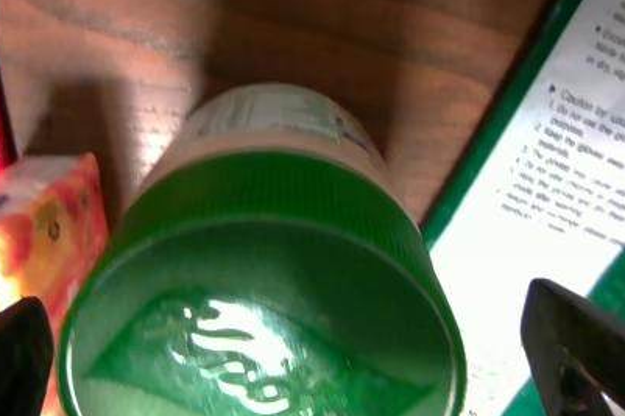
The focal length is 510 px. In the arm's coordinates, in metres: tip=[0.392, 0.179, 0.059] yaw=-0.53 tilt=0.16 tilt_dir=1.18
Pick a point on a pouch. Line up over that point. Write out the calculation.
Pouch: at (622, 105)
Spot straight below the gripper: (273, 334)
Gap right in the picture ≈ 0.094 m
Gap up in the picture ≈ 0.034 m
Picture right, in the arm's axes = (cos(yaw), sin(yaw)) = (cos(-0.53), sin(-0.53)) = (0.863, -0.506)
Picture up, in the arm's axes = (-sin(yaw), cos(yaw)) = (0.506, 0.863)
Move = gap right · picture right + gap up · picture up = 0.094 · (0.863, -0.506) + 0.034 · (0.506, 0.863) = (0.098, -0.018) m
Target = tip + move = (0.392, 0.179) + (0.098, -0.018) = (0.490, 0.161) m
Distance to move = √(0.098² + (-0.018)²) = 0.100 m
Lined up to begin with (within 0.02 m)? 0.100 ≥ 0.02, so no
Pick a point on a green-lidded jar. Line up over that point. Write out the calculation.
Green-lidded jar: at (265, 278)
Spot straight below the gripper: (273, 334)
Gap right in the picture ≈ -0.001 m
Gap up in the picture ≈ 0.021 m
Picture right, in the arm's axes = (cos(yaw), sin(yaw)) = (cos(-0.53), sin(-0.53)) = (0.863, -0.506)
Picture up, in the arm's axes = (-sin(yaw), cos(yaw)) = (0.506, 0.863)
Move = gap right · picture right + gap up · picture up = -0.001 · (0.863, -0.506) + 0.021 · (0.506, 0.863) = (0.010, 0.019) m
Target = tip + move = (0.392, 0.179) + (0.010, 0.019) = (0.402, 0.198) m
Distance to move = √(0.010² + 0.019²) = 0.021 m
Lined up to begin with (within 0.02 m)? 0.021 ≥ 0.02, so no
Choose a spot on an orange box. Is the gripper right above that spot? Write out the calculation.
Orange box: at (0, 237)
Spot straight below the gripper: (273, 334)
Gap right in the picture ≈ -0.062 m
Gap up in the picture ≈ 0.010 m
Picture right, in the arm's axes = (cos(yaw), sin(yaw)) = (cos(-0.53), sin(-0.53)) = (0.863, -0.506)
Picture up, in the arm's axes = (-sin(yaw), cos(yaw)) = (0.506, 0.863)
Move = gap right · picture right + gap up · picture up = -0.062 · (0.863, -0.506) + 0.010 · (0.506, 0.863) = (-0.048, 0.040) m
Target = tip + move = (0.392, 0.179) + (-0.048, 0.040) = (0.344, 0.219) m
Distance to move = √((-0.048)² + 0.040²) = 0.062 m
Lined up (within 0.02 m)? 0.062 ≥ 0.02, so no
